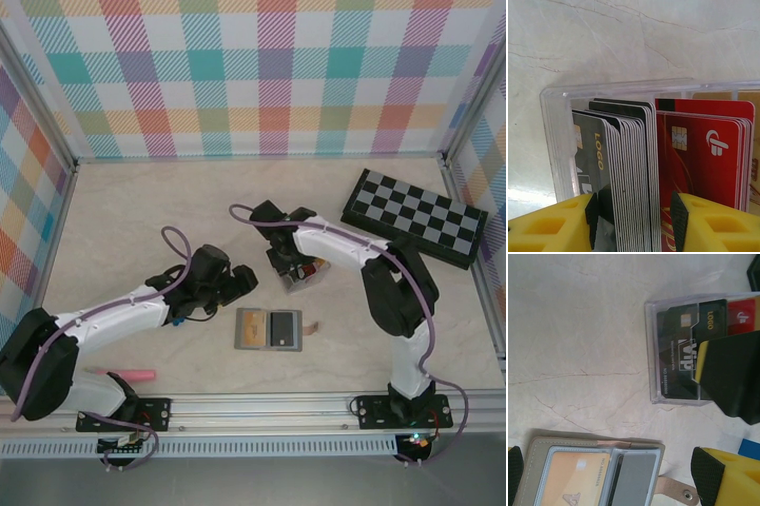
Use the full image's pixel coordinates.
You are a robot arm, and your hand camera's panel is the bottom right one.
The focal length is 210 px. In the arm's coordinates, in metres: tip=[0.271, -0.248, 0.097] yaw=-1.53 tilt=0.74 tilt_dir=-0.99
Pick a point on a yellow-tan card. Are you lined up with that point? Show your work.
Yellow-tan card: at (574, 479)
Where the gripper would land, going straight down: (541, 419)
Error right in the image ≈ 0.023 m
Error up in the image ≈ -0.053 m
Image right, in the arm's axes = (cos(yaw), sin(yaw)) = (cos(-1.53), sin(-1.53)) = (0.041, -0.999)
Image up, in the arm's axes = (-sin(yaw), cos(yaw)) = (0.999, 0.041)
Move = error right × image right + error up × image up = 0.023 × (0.041, -0.999) + (-0.053) × (0.999, 0.041) = (-0.052, -0.025) m
Goal = tip + move = (0.271, -0.248) + (-0.052, -0.025) = (0.219, -0.273) m
Distance to move = √((-0.052)² + (-0.025)²) = 0.058 m
Lined up (within 0.02 m)? 0.058 ≥ 0.02, so no
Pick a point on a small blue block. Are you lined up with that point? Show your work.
Small blue block: at (755, 449)
Where the gripper would land, going straight down: (541, 419)
Error right in the image ≈ 0.374 m
Error up in the image ≈ -0.118 m
Image right, in the arm's axes = (cos(yaw), sin(yaw)) = (cos(-1.53), sin(-1.53)) = (0.041, -0.999)
Image up, in the arm's axes = (-sin(yaw), cos(yaw)) = (0.999, 0.041)
Move = error right × image right + error up × image up = 0.374 × (0.041, -0.999) + (-0.118) × (0.999, 0.041) = (-0.103, -0.378) m
Goal = tip + move = (0.271, -0.248) + (-0.103, -0.378) = (0.168, -0.626) m
Distance to move = √((-0.103)² + (-0.378)²) = 0.392 m
Lined up (within 0.02 m)? 0.392 ≥ 0.02, so no
